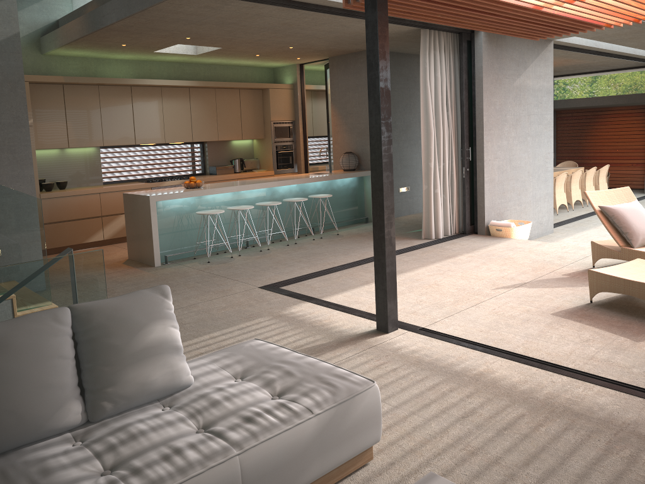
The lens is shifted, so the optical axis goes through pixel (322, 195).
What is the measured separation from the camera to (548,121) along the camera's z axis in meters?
9.35

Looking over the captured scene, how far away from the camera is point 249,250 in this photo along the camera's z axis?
7.75m

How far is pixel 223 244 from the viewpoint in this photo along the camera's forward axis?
7.72m

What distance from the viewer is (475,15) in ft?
19.9

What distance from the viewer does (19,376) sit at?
2145mm

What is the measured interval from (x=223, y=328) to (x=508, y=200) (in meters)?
5.51

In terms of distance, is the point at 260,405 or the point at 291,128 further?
the point at 291,128

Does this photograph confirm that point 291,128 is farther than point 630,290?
Yes

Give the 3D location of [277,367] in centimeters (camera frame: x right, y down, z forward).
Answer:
(-22, 86, 278)

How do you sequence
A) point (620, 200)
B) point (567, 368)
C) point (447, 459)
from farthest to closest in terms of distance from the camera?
point (620, 200) → point (567, 368) → point (447, 459)

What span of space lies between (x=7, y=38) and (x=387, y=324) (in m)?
4.81

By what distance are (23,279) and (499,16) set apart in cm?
542

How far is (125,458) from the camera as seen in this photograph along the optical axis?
6.77 ft

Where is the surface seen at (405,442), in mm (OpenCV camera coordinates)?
(418, 1238, 2787)

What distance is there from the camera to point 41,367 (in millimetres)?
2206

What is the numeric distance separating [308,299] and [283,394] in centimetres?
277

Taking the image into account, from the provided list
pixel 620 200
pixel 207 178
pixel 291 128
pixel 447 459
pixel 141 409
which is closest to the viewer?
pixel 141 409

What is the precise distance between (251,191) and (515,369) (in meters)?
5.23

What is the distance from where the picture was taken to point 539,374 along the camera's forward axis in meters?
3.48

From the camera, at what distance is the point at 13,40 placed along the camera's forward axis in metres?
5.79

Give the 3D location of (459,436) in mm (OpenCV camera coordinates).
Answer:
(694, 1222, 2821)

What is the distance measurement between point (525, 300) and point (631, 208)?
1.93 m

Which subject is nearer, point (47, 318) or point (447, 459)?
point (47, 318)
